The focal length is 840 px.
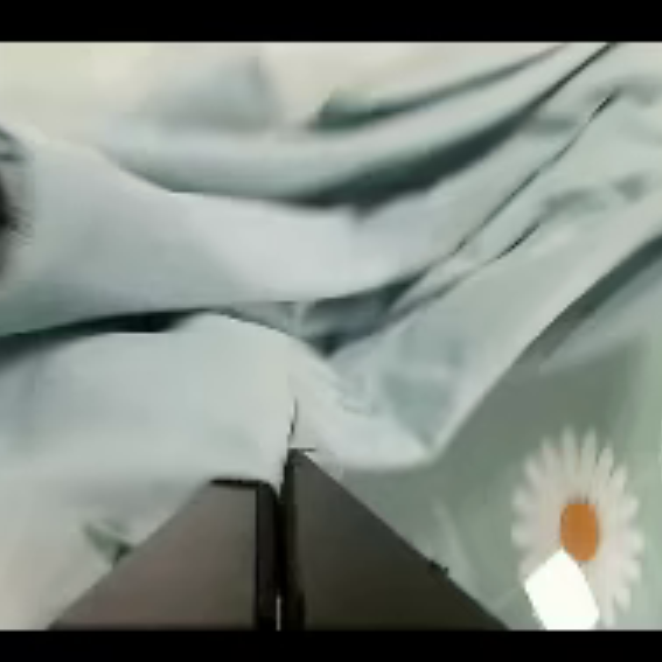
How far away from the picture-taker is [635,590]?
0.55m

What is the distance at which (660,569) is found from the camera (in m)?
0.57

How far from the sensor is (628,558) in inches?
21.69

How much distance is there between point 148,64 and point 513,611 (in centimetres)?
35.7

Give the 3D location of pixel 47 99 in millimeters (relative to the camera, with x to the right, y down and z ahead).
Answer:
(-121, -99, 355)

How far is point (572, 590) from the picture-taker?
519 millimetres

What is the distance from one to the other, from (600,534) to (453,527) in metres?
0.12

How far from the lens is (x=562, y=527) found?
52.1cm

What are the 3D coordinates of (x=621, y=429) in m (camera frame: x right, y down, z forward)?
(0.192, 0.065, 0.565)

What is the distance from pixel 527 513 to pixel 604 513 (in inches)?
2.74

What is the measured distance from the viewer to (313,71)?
1.439 feet

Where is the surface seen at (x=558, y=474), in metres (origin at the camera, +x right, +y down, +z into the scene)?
(0.140, 0.089, 0.525)

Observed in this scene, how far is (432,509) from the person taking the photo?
0.47 meters

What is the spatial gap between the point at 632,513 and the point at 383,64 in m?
0.33

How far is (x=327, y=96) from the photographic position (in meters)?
0.44

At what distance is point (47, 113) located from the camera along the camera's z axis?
352mm

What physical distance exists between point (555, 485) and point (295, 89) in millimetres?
283
